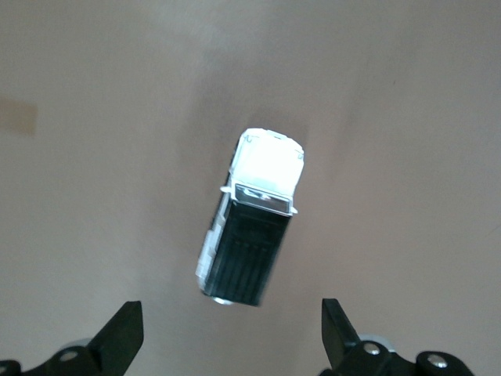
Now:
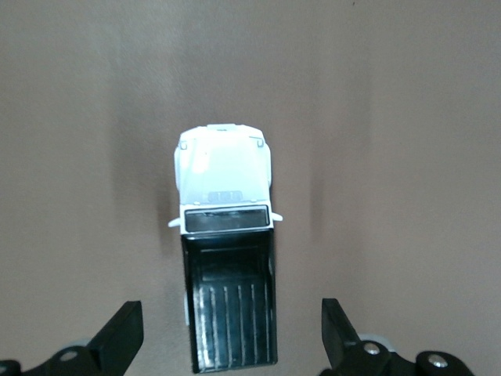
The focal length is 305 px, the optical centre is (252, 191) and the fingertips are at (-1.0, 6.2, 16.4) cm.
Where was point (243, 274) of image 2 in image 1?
[260, 239]
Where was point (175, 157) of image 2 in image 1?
[239, 144]
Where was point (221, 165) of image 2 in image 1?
[270, 160]
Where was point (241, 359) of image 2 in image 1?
[237, 295]
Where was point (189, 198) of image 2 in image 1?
[241, 177]
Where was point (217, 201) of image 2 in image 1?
[258, 185]
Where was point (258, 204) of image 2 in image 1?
[284, 197]
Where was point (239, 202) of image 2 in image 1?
[272, 191]
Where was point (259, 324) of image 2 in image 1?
[258, 276]
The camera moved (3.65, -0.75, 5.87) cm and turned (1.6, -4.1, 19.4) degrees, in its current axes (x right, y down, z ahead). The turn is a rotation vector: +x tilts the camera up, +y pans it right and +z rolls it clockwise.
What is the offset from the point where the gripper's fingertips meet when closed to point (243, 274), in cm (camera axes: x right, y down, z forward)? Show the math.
In image 1: (260, 239)
Lens distortion: small
Without the rotation = (260, 239) rotated by (-1.6, 4.1, -19.4) degrees = (299, 239)
Shift in x = 299 − 243 = 56 px
Pixels from centre = 299 − 252 = 47 px
Depth = (focal length × move right − pixels from centre × move ahead) / shift = (305 × 3.65 − 47 × 5.87) / 56 = (1113.25 − 275.89) / 56 = 837.36 / 56 = 15.0 cm
Right of the camera = (x − centre x) × depth / focal length = (243 − 252) × 15.0 / 305 = -0.4 cm
Down from the camera = (y − centre y) × depth / focal length = (274 − 191) × 15.0 / 305 = 4.1 cm
Offset = (right, down, depth) − fingertips = (-0.4, 4.1, 15.0) − (-1.0, 6.2, 16.4) = (0.6, -2.1, -1.4) cm
Would closing now pinch that exact spot? no
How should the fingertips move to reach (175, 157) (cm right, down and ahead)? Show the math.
In image 1: (239, 144)
Lens distortion: small
Without the rotation = (239, 144) rotated by (-1.6, 4.1, -19.4) degrees = (247, 156)
Shift in x = 247 − 175 = 72 px
Pixels from centre = 247 − 252 = -5 px
Depth = (focal length × move right − pixels from centre × move ahead) / shift = (305 × 3.65 − (-5) × 5.87) / 72 = (1113.25 − (-29.35)) / 72 = 1142.6 / 72 = 15.9 cm
Right of the camera = (x − centre x) × depth / focal length = (175 − 252) × 15.9 / 305 = -4.0 cm
Down from the camera = (y − centre y) × depth / focal length = (157 − 191) × 15.9 / 305 = -1.8 cm
Offset = (right, down, depth) − fingertips = (-4.0, -1.8, 15.9) − (-1.0, 6.2, 16.4) = (-3.0, -8.0, -0.5) cm
Would closing now pinch that exact spot? no
